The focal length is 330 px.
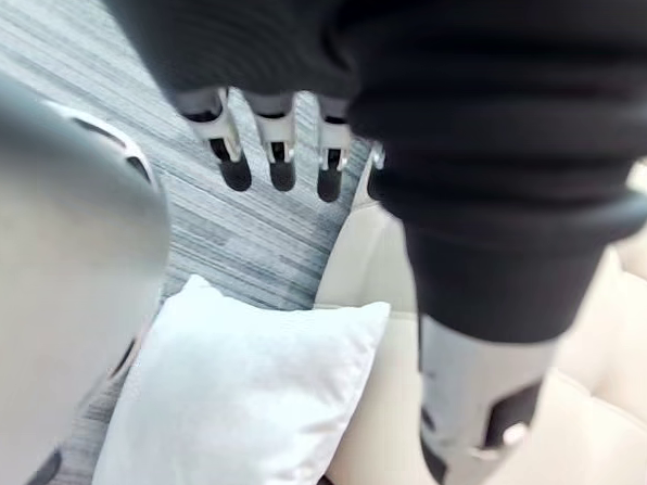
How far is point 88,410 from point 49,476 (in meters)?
0.09

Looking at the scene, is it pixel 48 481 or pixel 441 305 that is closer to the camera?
pixel 441 305

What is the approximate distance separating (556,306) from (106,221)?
0.14 meters

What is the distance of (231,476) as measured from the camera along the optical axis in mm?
266

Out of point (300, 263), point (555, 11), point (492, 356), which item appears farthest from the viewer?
point (300, 263)

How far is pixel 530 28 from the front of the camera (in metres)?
0.04

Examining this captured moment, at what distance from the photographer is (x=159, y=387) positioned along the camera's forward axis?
363mm

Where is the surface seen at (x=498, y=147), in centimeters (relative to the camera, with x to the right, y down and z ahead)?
(2.5, -1.3, 4.7)

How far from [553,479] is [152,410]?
40.8 centimetres

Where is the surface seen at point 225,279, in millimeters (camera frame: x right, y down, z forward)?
(-167, 63, 556)

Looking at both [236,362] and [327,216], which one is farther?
[327,216]

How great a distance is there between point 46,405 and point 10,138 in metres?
0.10

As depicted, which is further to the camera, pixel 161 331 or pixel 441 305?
pixel 161 331

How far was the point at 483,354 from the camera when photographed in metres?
0.06

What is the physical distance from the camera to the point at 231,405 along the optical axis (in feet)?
0.96

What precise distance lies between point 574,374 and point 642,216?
363 mm

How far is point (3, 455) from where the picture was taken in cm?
11.2

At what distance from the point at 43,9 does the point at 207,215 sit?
37.5 cm

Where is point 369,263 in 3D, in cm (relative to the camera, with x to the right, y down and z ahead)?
(6.9, 3.1, 49.1)

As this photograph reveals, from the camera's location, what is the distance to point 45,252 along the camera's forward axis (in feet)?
0.33

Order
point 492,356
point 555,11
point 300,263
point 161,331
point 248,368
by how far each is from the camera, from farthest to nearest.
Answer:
1. point 300,263
2. point 161,331
3. point 248,368
4. point 492,356
5. point 555,11

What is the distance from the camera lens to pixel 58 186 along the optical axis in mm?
100

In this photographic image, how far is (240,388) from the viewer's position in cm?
29.6
